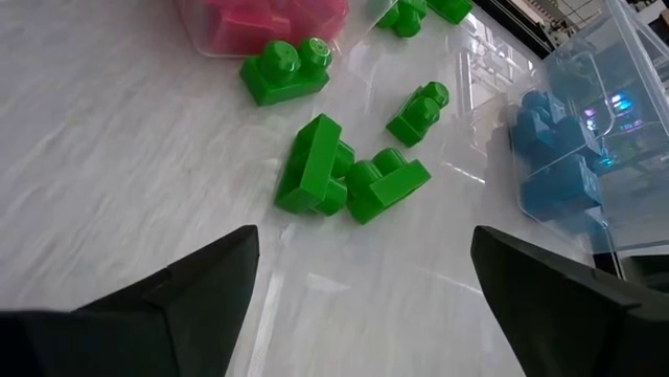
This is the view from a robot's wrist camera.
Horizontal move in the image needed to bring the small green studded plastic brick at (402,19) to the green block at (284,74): left.
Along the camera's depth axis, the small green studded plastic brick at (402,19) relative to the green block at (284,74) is farther.
